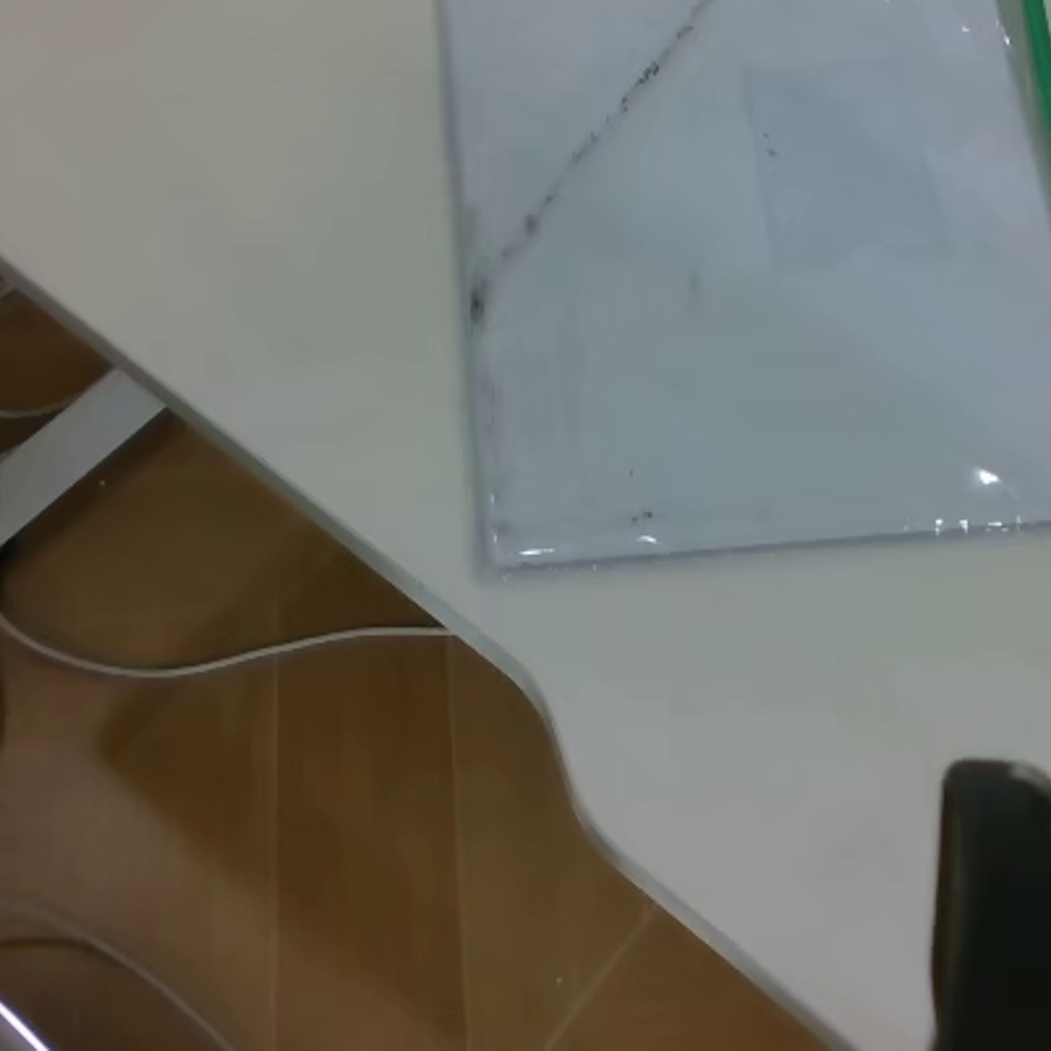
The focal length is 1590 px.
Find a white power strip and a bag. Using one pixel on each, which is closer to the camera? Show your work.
White power strip: pixel (27, 482), depth ≈ 146.6 cm
Bag: pixel (775, 215), depth ≈ 58.2 cm
Compare the depths: 58.2 < 146.6
Closer: bag
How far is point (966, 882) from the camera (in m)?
0.104
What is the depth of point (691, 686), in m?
0.491
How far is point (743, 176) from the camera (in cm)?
59.0
